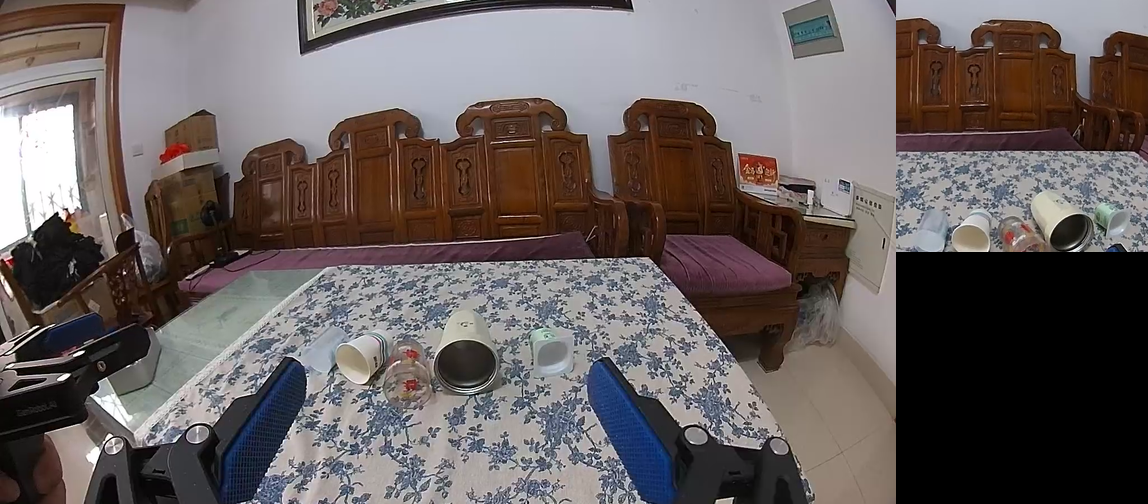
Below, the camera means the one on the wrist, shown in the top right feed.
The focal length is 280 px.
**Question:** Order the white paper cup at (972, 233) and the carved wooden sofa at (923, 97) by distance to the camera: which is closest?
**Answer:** white paper cup

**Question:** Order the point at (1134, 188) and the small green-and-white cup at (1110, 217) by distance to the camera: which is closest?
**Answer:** small green-and-white cup at (1110, 217)

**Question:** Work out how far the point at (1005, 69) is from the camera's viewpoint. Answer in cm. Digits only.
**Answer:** 163.8

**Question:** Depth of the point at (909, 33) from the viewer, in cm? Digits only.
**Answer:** 154.9

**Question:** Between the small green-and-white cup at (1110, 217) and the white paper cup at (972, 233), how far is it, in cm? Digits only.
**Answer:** 28.8

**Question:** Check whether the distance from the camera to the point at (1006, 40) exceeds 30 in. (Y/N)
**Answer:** Y

